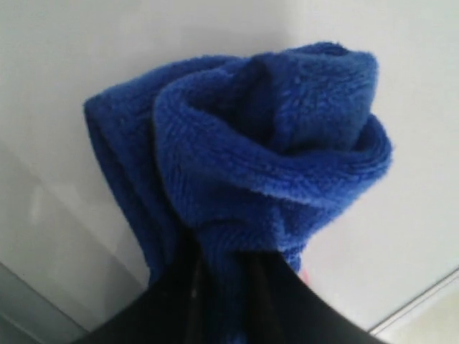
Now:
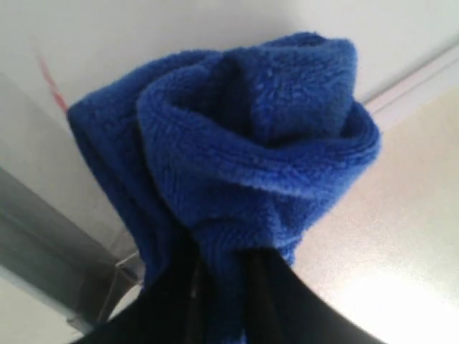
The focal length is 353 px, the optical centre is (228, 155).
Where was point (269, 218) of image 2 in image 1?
moved
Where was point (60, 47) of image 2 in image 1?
hidden
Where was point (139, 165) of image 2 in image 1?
moved
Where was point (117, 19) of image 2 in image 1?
hidden
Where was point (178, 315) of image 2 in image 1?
on the gripper
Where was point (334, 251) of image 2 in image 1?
out of view
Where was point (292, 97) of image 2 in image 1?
moved
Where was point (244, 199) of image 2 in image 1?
moved
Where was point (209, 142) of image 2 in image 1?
moved
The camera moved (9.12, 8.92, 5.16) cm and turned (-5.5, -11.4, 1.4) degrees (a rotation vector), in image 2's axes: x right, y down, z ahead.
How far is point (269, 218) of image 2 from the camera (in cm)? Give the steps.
Match in image 1: it moved, so can't triangulate
Estimated depth ≈ 9.2 cm
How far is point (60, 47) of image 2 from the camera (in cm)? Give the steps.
Match in image 1: hidden, so can't triangulate
Estimated depth ≈ 10.8 cm
